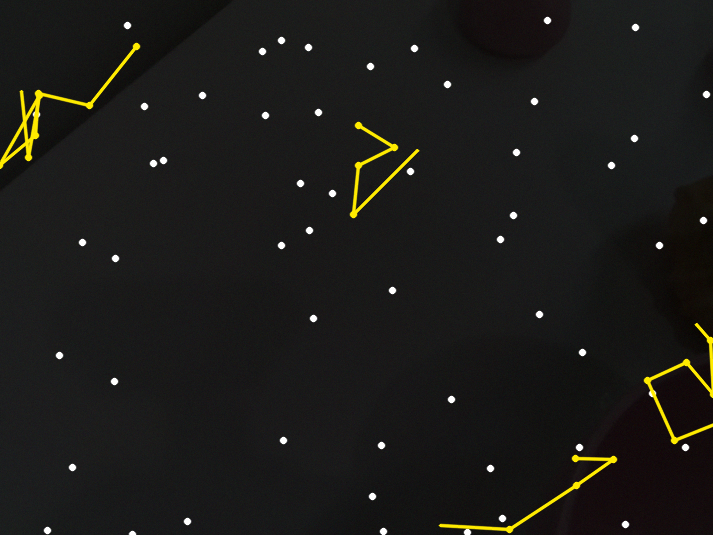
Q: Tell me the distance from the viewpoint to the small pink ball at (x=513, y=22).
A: about 14.3 inches
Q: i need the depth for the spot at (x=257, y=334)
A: about 12.4 inches
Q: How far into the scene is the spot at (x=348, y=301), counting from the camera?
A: about 12.8 inches
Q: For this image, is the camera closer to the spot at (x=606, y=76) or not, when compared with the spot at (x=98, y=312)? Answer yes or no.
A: no
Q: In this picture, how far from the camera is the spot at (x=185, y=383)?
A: about 12.0 inches
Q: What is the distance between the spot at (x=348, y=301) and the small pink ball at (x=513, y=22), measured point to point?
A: about 6.9 inches
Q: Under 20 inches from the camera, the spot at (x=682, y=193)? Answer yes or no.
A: yes
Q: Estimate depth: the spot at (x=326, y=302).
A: about 12.8 inches
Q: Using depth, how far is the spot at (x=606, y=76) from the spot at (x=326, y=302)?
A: about 8.3 inches
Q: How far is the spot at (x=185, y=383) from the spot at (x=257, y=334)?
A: about 1.5 inches
